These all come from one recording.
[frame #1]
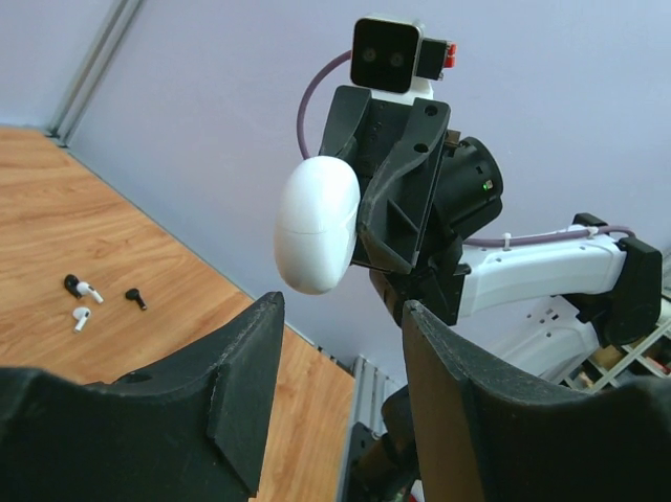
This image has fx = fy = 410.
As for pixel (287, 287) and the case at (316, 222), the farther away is pixel (287, 287).
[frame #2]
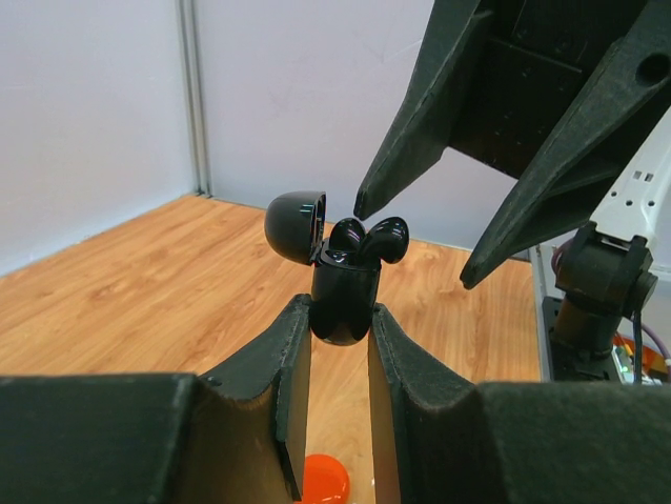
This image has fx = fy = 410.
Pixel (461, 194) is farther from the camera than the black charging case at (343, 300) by 66.6 cm.
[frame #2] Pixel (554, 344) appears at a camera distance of 48.5 cm.
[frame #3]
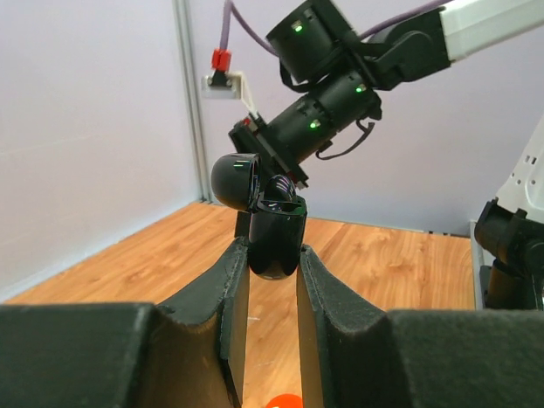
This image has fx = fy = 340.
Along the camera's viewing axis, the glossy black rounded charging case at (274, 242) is 11.8 cm out.
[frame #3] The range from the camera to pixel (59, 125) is 65.8 cm.
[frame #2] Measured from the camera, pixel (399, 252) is 12.5 cm away.
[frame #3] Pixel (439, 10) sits 32.1 cm from the camera.
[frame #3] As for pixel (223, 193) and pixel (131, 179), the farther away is pixel (131, 179).
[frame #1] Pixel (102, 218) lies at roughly 62.1 cm from the camera.
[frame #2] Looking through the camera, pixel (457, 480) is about 4.3 cm away.
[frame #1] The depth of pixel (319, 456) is 51.3 cm.
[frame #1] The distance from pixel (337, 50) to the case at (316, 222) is 67.2 cm.
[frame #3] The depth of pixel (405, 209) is 81.9 cm.
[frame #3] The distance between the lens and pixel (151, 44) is 83.2 cm.
